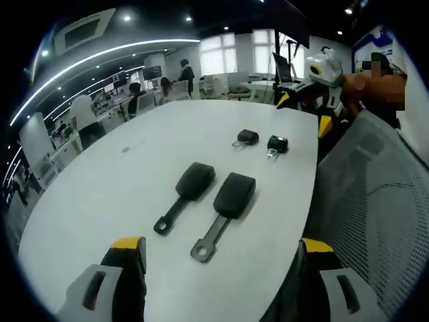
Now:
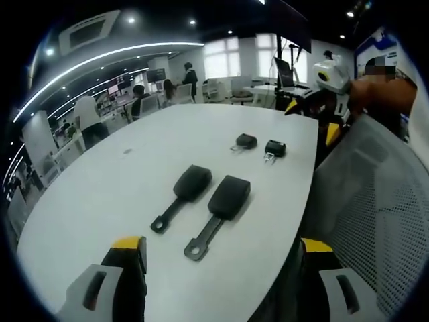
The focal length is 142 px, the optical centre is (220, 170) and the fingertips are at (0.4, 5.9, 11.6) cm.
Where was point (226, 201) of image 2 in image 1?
[232, 200]
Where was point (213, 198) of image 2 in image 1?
[218, 197]
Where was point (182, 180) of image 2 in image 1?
[184, 179]
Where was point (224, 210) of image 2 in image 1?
[230, 208]
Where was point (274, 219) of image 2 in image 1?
[280, 217]
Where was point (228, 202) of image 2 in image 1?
[234, 201]
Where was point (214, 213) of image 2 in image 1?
[220, 212]
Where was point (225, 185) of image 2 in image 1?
[230, 183]
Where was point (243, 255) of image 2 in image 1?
[251, 254]
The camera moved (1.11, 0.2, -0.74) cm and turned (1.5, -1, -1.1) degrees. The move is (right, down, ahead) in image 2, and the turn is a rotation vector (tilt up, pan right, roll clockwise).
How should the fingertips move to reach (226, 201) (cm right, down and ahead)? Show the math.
Same point in image 1: (232, 200)
Lens distortion: small
Without the rotation = (232, 200) rotated by (-1.5, 1, 1.1) degrees = (234, 204)
Parallax in x = 234 - 226 = 8 px, too small to triangulate
Estimated depth ~ 22.0 cm
Right of the camera ~ 1.0 cm
Down from the camera ~ 5.0 cm
Offset = (right, down, depth) - fingertips = (1.0, 5.0, 22.0) - (0.4, 5.9, 11.6) = (0.6, -0.9, 10.4) cm
Is that point where the fingertips would close? no
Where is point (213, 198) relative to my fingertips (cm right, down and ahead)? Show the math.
Same point in image 1: (218, 197)
Lens distortion: small
Without the rotation = (218, 197) rotated by (-1.5, 1, 1.1) degrees = (220, 201)
Parallax in x = 220 - 213 = 7 px, too small to triangulate
Estimated depth ~ 22.6 cm
Right of the camera = (x - centre x) * depth / focal length = (213 - 220) * 22.6 / 142 = -1.1 cm
Down from the camera = (y - centre y) * depth / focal length = (198 - 170) * 22.6 / 142 = 4.5 cm
Offset = (right, down, depth) - fingertips = (-1.1, 4.5, 22.6) - (0.4, 5.9, 11.6) = (-1.5, -1.4, 11.0) cm
Is that point where the fingertips would close? no
